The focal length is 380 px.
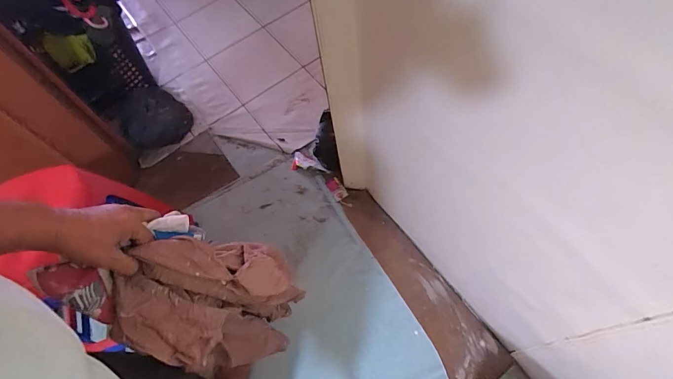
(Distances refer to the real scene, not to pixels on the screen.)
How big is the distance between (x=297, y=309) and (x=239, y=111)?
78.9 cm

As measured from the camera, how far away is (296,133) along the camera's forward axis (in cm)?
139.6

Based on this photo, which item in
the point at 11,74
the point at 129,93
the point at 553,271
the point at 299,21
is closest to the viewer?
the point at 553,271

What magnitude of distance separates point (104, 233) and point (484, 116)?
0.638 metres

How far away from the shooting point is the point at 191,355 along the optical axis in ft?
1.789

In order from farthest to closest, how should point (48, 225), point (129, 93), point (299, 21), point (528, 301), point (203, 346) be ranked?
1. point (299, 21)
2. point (129, 93)
3. point (528, 301)
4. point (203, 346)
5. point (48, 225)

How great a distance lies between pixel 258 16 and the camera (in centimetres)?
168.0

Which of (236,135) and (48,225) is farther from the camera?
(236,135)

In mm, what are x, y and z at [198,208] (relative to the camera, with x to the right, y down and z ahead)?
(-472, 63, 1293)

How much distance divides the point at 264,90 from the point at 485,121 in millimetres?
1040

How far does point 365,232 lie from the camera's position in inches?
47.39

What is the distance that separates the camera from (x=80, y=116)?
112.3 centimetres

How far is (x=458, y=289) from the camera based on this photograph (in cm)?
109.3

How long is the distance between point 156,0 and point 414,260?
1.562m

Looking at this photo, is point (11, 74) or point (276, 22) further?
point (276, 22)

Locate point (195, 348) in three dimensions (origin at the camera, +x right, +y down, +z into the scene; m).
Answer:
(-0.204, 0.231, 0.547)

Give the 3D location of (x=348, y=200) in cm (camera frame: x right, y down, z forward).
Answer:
(3.8, 3.5, 124.9)

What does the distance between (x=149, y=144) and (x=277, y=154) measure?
1.533ft

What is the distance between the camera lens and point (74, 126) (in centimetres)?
108.3

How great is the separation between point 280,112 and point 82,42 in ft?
2.148

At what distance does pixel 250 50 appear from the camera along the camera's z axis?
1.605 metres

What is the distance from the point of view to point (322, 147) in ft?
3.831
